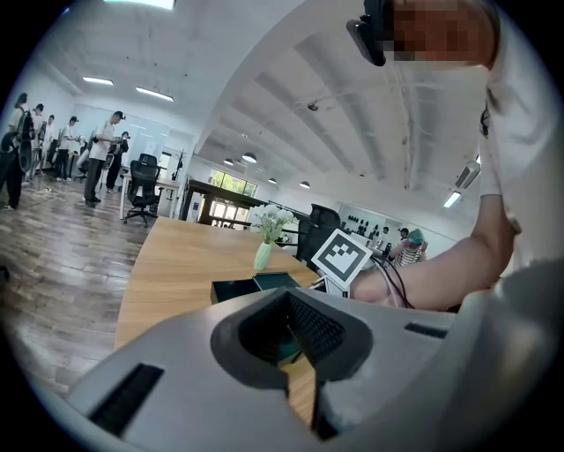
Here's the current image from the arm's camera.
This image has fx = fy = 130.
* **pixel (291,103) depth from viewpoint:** 2.7 metres
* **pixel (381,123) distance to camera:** 2.2 metres
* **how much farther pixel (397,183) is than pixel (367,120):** 1.9 metres
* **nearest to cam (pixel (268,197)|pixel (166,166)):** pixel (166,166)
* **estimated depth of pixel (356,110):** 2.2 metres
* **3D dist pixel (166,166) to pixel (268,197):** 4.4 metres
